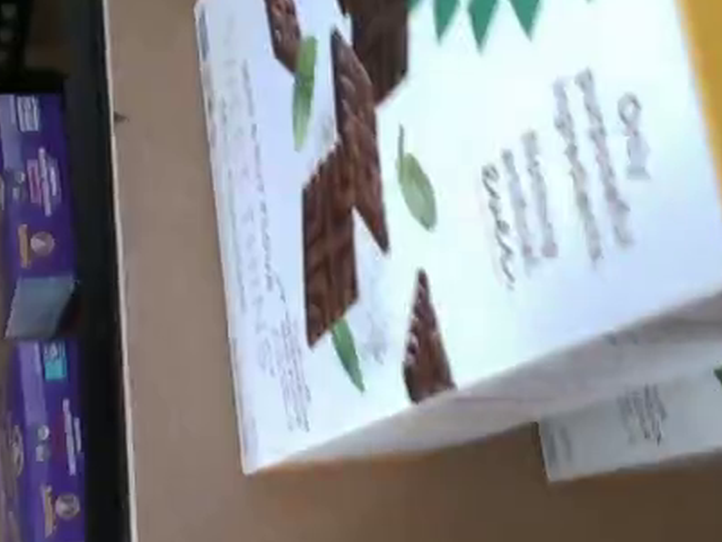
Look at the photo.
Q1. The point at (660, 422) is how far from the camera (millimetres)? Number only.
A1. 276

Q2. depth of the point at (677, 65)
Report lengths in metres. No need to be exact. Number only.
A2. 0.13

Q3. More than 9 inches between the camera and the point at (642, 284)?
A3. no

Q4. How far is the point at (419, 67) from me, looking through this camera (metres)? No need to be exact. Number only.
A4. 0.18

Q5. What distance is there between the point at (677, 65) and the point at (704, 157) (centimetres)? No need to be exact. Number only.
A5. 1

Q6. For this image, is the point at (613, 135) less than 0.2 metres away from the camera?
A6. yes

